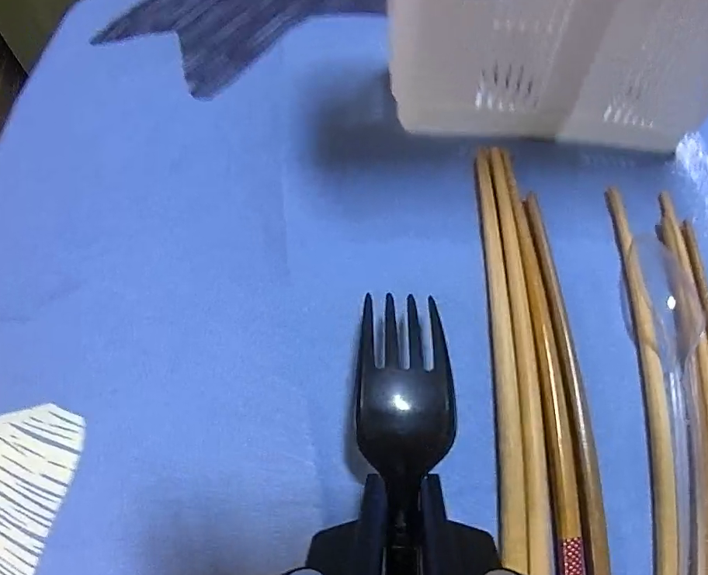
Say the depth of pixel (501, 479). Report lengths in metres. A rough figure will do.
0.15
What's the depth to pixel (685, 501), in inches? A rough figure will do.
5
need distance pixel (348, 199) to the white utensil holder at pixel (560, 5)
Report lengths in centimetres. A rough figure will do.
12
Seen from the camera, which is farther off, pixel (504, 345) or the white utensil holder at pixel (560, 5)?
pixel (504, 345)
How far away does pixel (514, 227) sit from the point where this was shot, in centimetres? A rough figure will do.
18
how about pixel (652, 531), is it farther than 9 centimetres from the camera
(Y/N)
Y.
